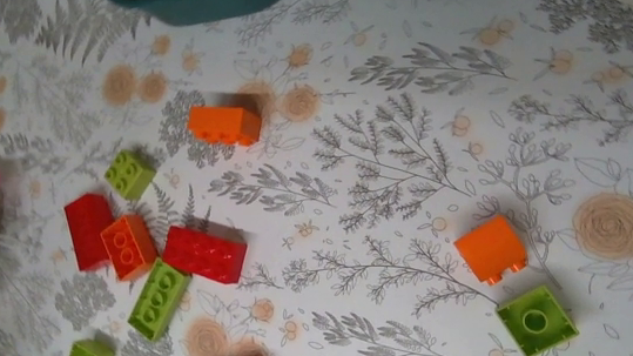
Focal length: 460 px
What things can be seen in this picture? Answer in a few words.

Plastic toy bricks, a floral-patterned surface, and part of a teal object

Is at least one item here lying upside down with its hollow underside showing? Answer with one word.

Yes

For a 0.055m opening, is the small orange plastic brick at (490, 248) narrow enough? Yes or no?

yes

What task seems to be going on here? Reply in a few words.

Picking up or sorting toy bricks

